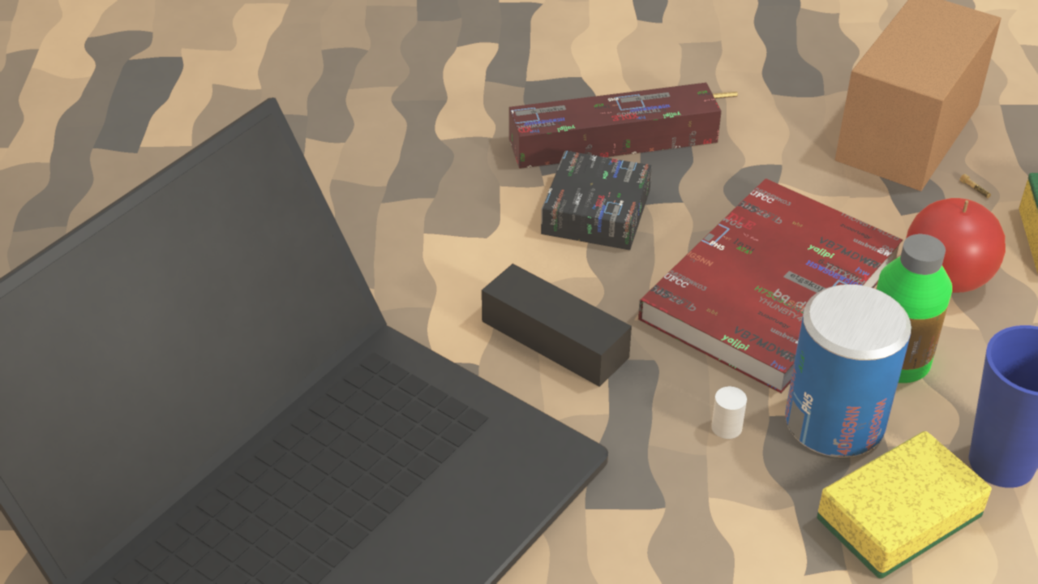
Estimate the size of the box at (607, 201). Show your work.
Physical span ~ 8.1 cm
Opposite edges: (549, 191), (643, 208)
Span in pixels = sqrt((643 - 549)**2 + (208 - 191)**2) = 96 px
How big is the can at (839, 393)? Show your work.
Physical span ~ 12.6 cm
Opposite edges: (824, 454), (866, 286)
Span in pixels = sqrt((866 - 824)**2 + (454 - 286)**2) = 173 px
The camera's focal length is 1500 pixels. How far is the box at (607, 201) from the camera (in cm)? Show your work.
Distance = focal length * physical span / span in pixels = 1500 * 8.1 / 96 = 126.6 cm
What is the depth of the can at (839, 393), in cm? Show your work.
Distance = focal length * physical span / span in pixels = 1500 * 12.6 / 173 = 109.2 cm
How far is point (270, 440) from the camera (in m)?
1.084
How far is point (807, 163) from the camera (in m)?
1.340
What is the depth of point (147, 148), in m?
1.353
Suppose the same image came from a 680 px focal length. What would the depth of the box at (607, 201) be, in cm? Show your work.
Distance = focal length * physical span / span in pixels = 680 * 8.1 / 96 = 57.4 cm
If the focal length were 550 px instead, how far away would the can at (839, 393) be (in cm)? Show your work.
Distance = focal length * physical span / span in pixels = 550 * 12.6 / 173 = 40.1 cm
